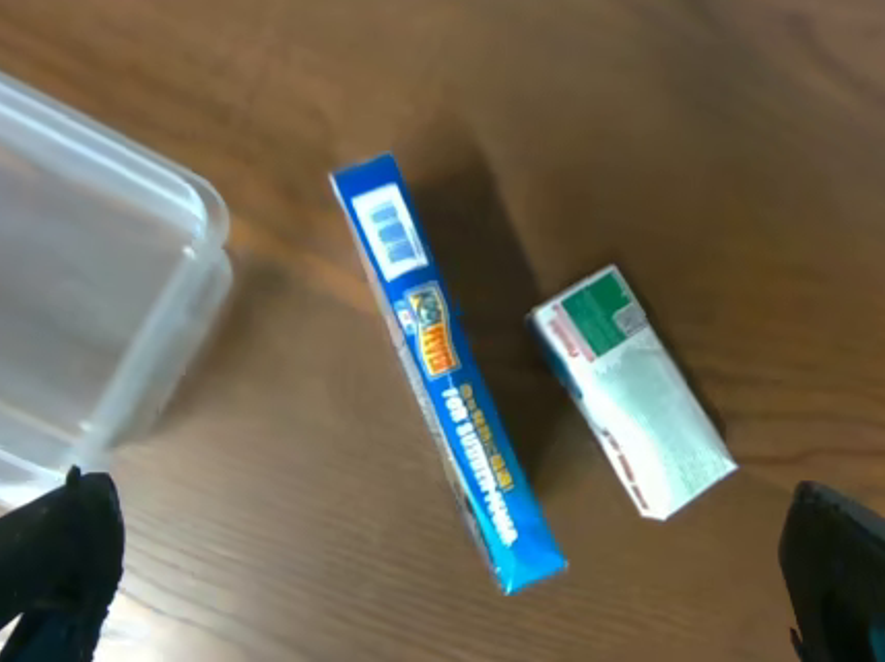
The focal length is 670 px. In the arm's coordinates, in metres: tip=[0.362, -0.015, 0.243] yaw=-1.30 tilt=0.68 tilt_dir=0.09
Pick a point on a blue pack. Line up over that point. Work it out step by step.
Blue pack: at (504, 516)
Where the gripper would land: (382, 472)
Gap right in the image ~ 0.040 m
Gap up in the image ~ -0.011 m
Image right, in the arm's axes = (cos(yaw), sin(yaw)) = (cos(-1.30), sin(-1.30)) = (0.267, -0.964)
Image up, in the arm's axes = (-sin(yaw), cos(yaw)) = (0.964, 0.267)
Move = gap right * image right + gap up * image up = 0.040 * (0.267, -0.964) + (-0.011) * (0.964, 0.267) = (0.000, -0.041) m
Target = tip + move = (0.362, -0.015) + (0.000, -0.041) = (0.362, -0.056) m
Distance to move = sqrt(0.000**2 + (-0.041)**2) = 0.041 m
Lined up before moving (within 0.02 m)? 0.041 >= 0.02, so no
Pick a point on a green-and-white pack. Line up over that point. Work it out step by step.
Green-and-white pack: at (659, 438)
Where the gripper would land: (382, 472)
Gap right in the image ~ 0.133 m
Gap up in the image ~ 0.018 m
Image right, in the arm's axes = (cos(yaw), sin(yaw)) = (cos(-1.30), sin(-1.30)) = (0.267, -0.964)
Image up, in the arm's axes = (-sin(yaw), cos(yaw)) = (0.964, 0.267)
Move = gap right * image right + gap up * image up = 0.133 * (0.267, -0.964) + 0.018 * (0.964, 0.267) = (0.053, -0.123) m
Target = tip + move = (0.362, -0.015) + (0.053, -0.123) = (0.415, -0.138) m
Distance to move = sqrt(0.053**2 + (-0.123)**2) = 0.134 m
Lined up before moving (within 0.02 m)? 0.134 >= 0.02, so no
